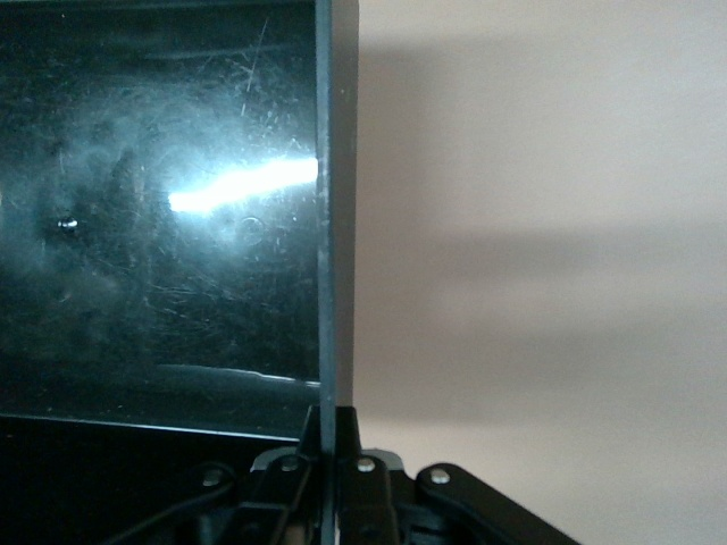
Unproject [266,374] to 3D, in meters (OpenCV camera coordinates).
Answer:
(-0.053, 0.053, 0.234)

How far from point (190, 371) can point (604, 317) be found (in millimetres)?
269

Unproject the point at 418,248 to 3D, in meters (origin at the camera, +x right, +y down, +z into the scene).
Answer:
(0.036, -0.018, 0.302)

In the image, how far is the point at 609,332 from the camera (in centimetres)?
30.3

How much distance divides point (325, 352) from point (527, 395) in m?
0.23

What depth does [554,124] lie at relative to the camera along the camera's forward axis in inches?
10.97

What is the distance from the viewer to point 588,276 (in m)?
0.30

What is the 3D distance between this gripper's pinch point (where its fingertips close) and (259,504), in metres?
0.07

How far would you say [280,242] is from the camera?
220 millimetres

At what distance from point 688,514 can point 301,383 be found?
316 millimetres

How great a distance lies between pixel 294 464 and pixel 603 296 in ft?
0.85

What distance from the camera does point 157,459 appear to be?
0.735ft

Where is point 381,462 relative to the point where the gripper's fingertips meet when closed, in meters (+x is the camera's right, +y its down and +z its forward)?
(0.015, -0.008, -0.043)

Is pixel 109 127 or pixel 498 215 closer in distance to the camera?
pixel 109 127

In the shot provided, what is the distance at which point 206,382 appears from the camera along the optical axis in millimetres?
238

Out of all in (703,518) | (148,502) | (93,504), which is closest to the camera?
(148,502)

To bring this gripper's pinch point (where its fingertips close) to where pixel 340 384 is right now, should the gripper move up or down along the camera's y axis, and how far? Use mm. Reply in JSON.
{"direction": "up", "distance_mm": 23}

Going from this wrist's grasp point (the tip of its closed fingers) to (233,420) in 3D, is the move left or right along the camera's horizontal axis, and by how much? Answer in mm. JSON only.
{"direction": "left", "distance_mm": 62}

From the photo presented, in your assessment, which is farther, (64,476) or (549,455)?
(549,455)

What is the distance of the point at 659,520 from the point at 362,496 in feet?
1.13

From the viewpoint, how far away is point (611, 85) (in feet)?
0.89

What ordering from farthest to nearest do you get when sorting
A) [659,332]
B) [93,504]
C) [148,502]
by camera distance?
[659,332]
[93,504]
[148,502]

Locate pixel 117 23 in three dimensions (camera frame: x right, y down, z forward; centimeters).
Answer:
(-11.8, -11.9, 20.6)

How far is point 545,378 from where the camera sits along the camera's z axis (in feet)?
1.03

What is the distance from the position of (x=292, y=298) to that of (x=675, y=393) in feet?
0.92

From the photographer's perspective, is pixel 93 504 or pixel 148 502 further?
pixel 93 504

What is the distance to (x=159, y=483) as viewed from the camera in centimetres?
21.2
